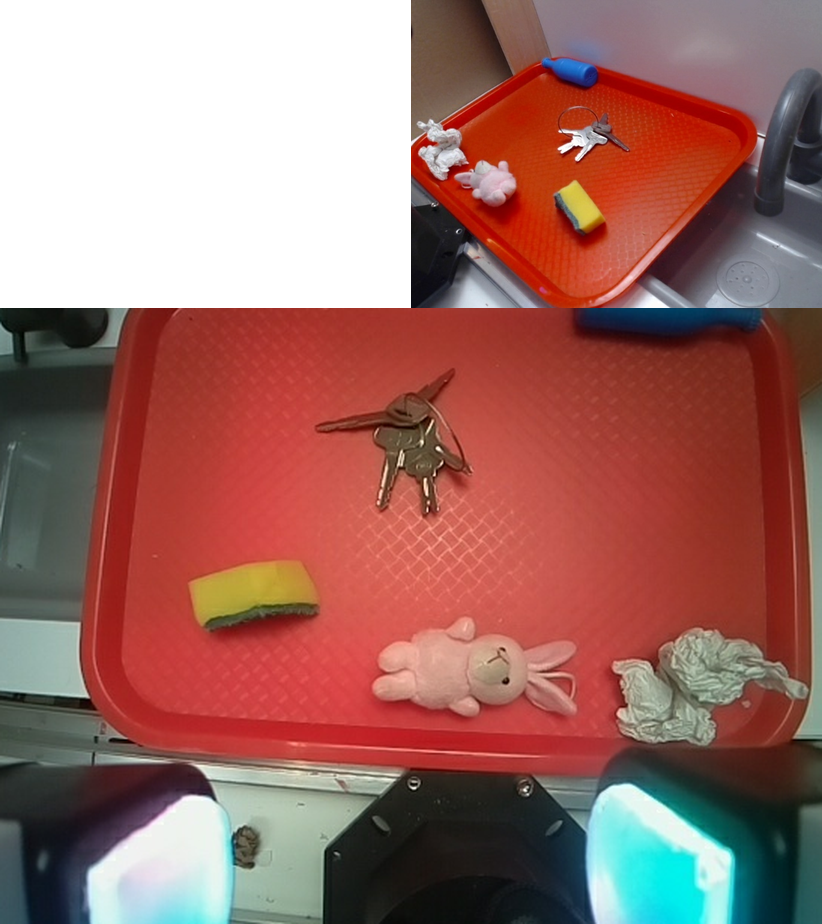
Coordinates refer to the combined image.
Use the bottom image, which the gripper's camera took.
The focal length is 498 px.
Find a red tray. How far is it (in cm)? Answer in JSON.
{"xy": [147, 431], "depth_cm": 30.5}
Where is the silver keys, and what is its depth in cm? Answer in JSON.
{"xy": [411, 446], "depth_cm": 28.6}
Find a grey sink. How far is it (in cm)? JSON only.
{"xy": [9, 502], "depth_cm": 31.6}
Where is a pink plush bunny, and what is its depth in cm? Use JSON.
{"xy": [467, 671], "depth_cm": 26.3}
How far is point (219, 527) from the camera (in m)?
0.296
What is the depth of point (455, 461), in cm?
28.0
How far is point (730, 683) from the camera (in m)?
0.256
